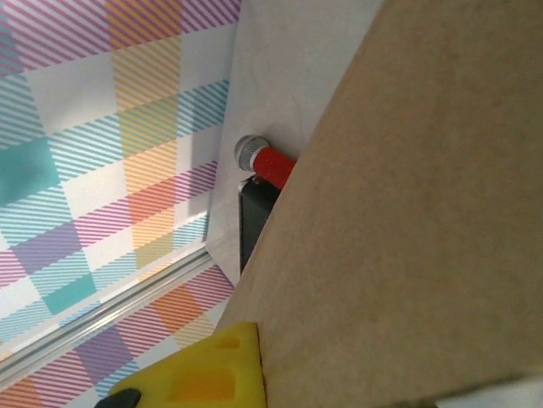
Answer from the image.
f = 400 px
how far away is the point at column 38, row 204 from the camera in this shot 0.507 m
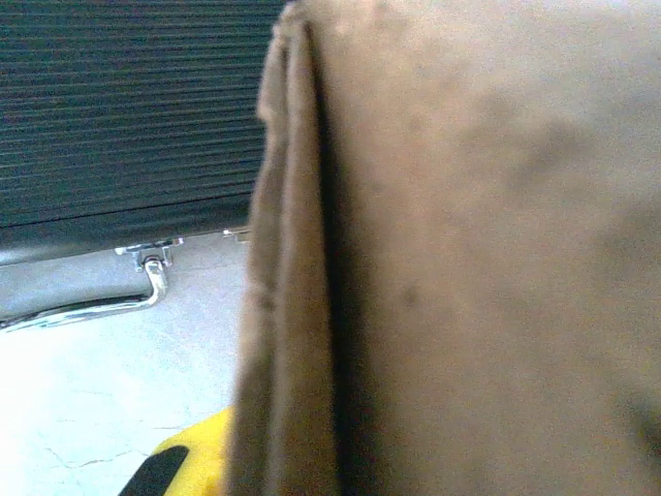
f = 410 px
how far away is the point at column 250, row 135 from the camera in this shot 0.194 m
